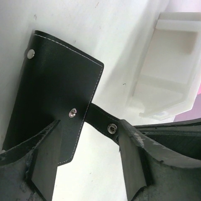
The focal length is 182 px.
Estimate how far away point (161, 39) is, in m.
0.28
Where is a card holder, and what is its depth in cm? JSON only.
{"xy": [54, 92], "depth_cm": 13.7}
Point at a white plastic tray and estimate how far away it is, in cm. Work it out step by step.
Pixel: (179, 63)
Edges: (155, 119), (193, 12)
Apparent size = √((193 − 155)² + (119 − 12)²) = 114 px
Real size ≈ 16.7 cm
Distance from the camera = focal length × real size / apparent size = 182 × 16.7 / 114 = 26.7 cm
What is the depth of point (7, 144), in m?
0.13
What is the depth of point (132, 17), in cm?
22.6
